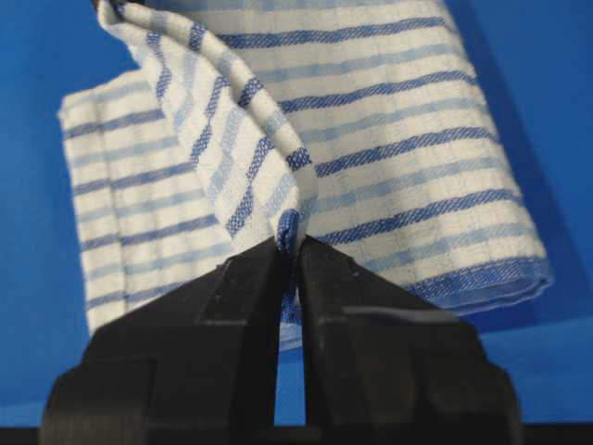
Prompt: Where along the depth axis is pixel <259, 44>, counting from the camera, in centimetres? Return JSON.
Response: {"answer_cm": 25.7}

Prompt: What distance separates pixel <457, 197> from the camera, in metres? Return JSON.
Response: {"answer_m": 0.226}

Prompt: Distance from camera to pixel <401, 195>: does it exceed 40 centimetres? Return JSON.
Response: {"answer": false}

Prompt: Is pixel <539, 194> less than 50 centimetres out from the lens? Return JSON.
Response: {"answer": true}

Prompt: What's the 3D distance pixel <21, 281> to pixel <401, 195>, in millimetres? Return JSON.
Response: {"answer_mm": 165}

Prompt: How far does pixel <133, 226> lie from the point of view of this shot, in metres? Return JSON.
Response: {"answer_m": 0.255}

